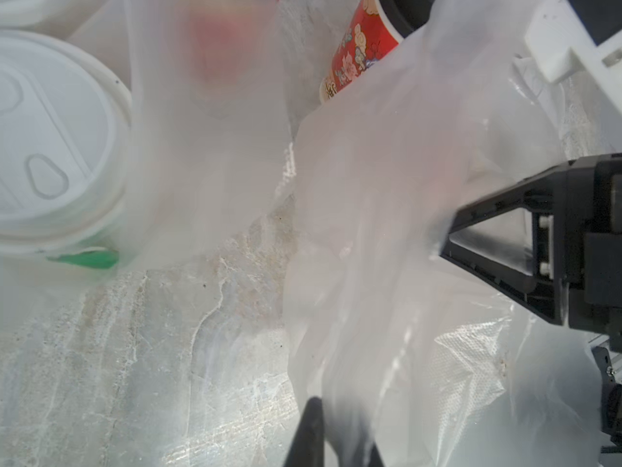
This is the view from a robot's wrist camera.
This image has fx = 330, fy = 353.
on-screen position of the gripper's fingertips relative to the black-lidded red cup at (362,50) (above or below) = Below
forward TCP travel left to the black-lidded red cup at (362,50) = 0.238 meters
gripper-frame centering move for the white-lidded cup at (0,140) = Left: 0.128 meters; up: 0.059 meters
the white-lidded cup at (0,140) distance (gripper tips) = 0.154 meters
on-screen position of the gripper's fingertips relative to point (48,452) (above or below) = Above
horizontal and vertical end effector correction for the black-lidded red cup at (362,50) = Right: 0.021 meters; up: 0.087 meters
